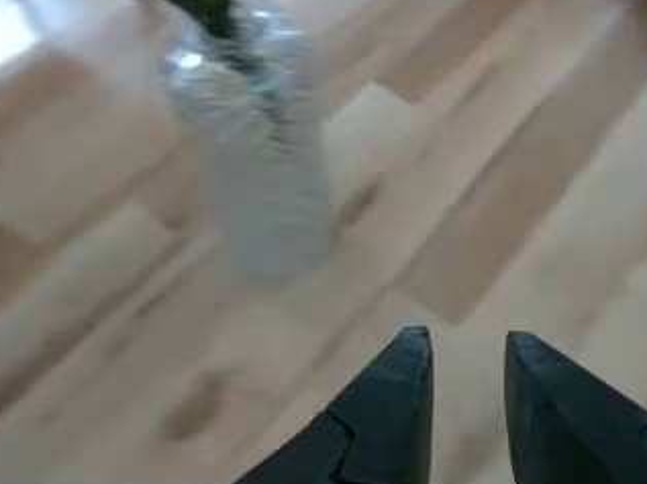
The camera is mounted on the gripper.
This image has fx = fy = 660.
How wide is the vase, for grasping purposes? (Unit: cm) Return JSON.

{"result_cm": 4.7}

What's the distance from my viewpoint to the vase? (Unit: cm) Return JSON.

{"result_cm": 23.1}

